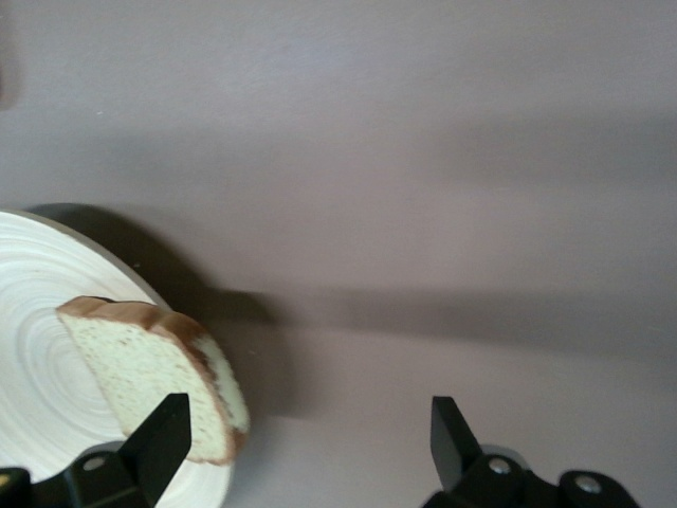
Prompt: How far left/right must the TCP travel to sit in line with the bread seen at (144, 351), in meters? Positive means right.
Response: -0.103

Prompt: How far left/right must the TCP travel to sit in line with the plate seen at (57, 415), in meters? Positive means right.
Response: -0.237

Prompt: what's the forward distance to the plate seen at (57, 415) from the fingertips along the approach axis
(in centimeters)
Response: 18.4

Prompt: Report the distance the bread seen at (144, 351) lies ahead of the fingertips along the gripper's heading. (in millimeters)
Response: 74

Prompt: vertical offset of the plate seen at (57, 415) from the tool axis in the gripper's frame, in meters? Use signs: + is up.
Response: -0.102

